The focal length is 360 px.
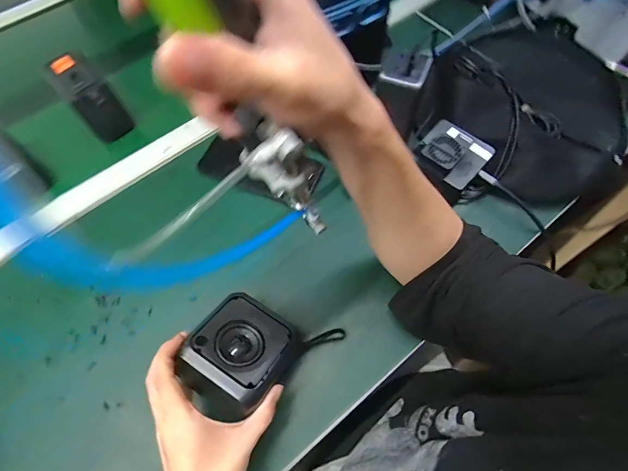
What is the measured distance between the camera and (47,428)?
14.26 inches

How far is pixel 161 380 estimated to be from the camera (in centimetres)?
29.2

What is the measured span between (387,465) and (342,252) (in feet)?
0.768

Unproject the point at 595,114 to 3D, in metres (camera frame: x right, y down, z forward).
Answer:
(0.434, -0.187, 0.551)

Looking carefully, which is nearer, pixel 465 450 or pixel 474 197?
pixel 465 450

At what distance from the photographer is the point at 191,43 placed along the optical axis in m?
0.118

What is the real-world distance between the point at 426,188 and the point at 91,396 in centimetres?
39.6

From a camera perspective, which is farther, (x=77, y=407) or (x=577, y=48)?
(x=577, y=48)

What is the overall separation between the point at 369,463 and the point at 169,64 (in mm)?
444

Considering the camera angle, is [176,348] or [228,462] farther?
[176,348]

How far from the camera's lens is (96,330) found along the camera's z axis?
1.333 feet

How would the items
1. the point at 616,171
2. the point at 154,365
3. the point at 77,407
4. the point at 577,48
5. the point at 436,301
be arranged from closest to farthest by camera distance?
the point at 154,365
the point at 436,301
the point at 77,407
the point at 616,171
the point at 577,48

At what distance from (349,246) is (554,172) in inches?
12.21

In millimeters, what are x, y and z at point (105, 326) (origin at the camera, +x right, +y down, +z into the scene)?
(-238, 104, 408)

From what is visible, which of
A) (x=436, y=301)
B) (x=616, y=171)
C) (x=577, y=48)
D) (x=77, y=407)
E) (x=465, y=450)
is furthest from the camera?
(x=577, y=48)

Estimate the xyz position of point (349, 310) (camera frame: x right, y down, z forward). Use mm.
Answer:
(40, 85, 405)

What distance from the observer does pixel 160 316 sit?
405 mm

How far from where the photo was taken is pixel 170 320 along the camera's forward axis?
0.404 meters

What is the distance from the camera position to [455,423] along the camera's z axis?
344 mm

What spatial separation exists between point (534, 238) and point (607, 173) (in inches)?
5.38

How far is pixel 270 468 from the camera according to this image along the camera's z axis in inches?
15.16

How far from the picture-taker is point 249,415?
30.2cm

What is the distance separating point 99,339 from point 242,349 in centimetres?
19.0
